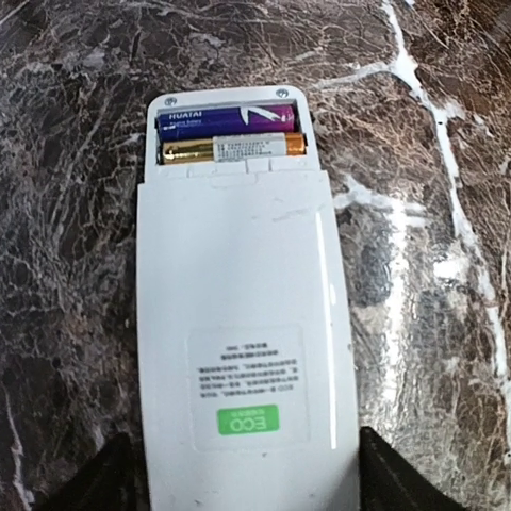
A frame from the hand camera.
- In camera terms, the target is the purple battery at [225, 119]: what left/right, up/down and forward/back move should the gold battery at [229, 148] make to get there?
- 0.1 centimeters left / 1.1 centimeters up / 0.3 centimeters forward
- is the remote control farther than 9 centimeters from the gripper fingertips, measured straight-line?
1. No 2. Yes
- 1
